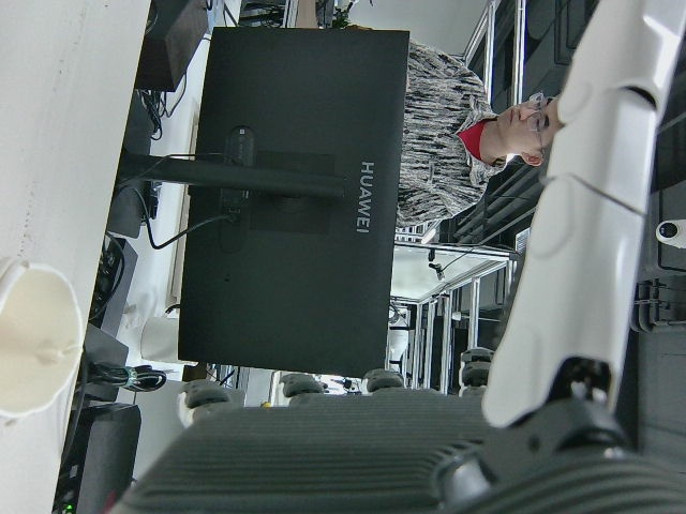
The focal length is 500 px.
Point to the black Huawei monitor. (288,202)
